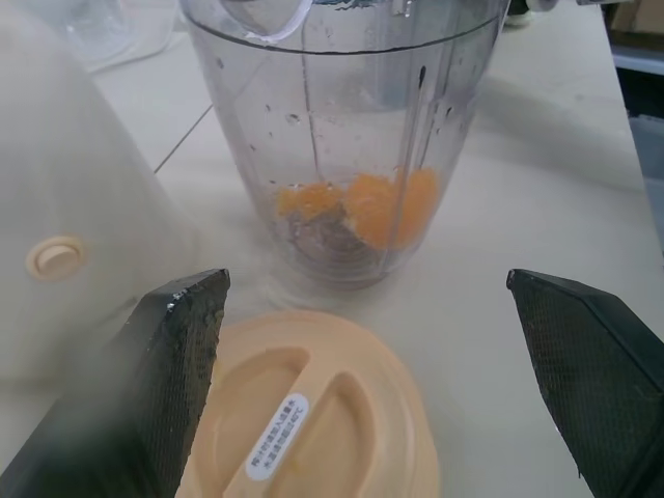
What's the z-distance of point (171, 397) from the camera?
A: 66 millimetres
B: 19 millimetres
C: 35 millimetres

A

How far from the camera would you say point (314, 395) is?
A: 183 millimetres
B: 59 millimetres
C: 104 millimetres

A

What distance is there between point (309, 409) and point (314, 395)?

7 millimetres

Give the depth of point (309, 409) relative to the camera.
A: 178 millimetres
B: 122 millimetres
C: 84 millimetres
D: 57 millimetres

A

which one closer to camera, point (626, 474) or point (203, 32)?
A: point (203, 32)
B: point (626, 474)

B

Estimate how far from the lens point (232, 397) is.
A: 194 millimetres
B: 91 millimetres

A

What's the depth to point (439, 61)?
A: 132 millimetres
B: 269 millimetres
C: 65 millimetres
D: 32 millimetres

A

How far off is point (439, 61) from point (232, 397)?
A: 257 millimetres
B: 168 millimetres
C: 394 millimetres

B

